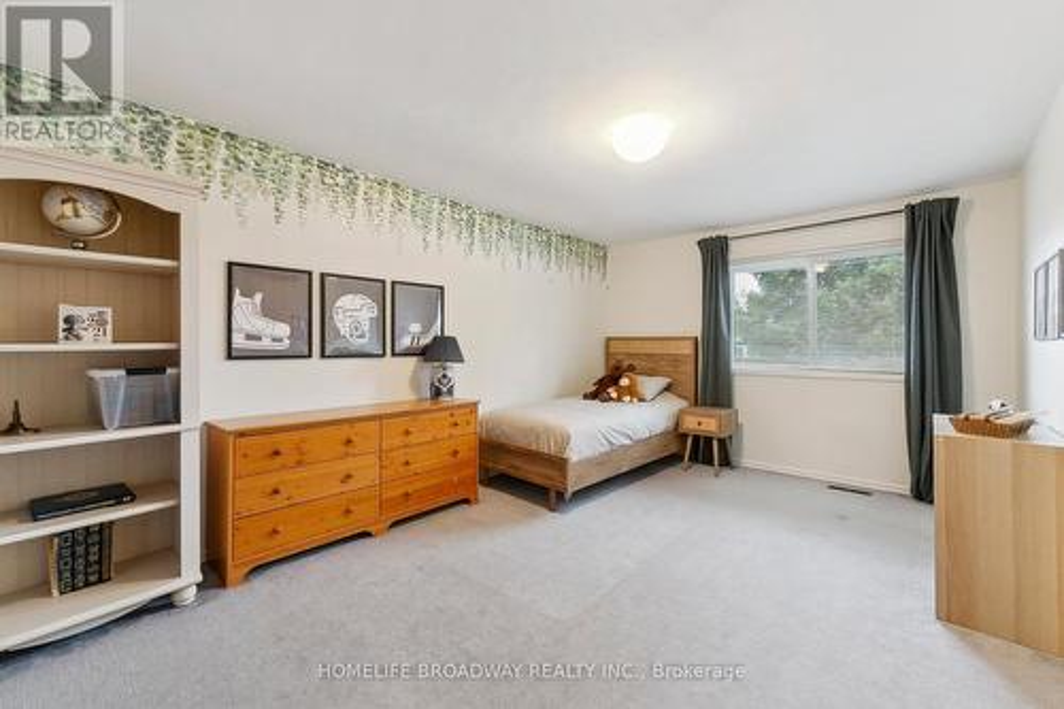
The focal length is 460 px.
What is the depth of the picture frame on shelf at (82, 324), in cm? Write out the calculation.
Opposite edges: (57, 325), (113, 325)
Physical size ≈ 24.1 cm
Size in the image = 113 − 57 = 56 px
Depth = focal length × physical size ÷ size in the image = 460 × 24.1 ÷ 56 = 198.0 cm
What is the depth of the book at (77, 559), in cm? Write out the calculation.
Opposite edges: (111, 522), (53, 595)
Physical size ≈ 39.9 cm
Size in the image = √((111 − 53)² + (595 − 522)²) = 93 px
Depth = focal length × physical size ÷ size in the image = 460 × 39.9 ÷ 93 = 197.4 cm
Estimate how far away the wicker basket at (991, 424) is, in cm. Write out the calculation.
Opposite edges: (950, 422), (1033, 423)
Physical size ≈ 36.0 cm
Size in the image = √((1033 − 950)² + (423 − 422)²) = 83 px
Depth = focal length × physical size ÷ size in the image = 460 × 36.0 ÷ 83 = 199.5 cm
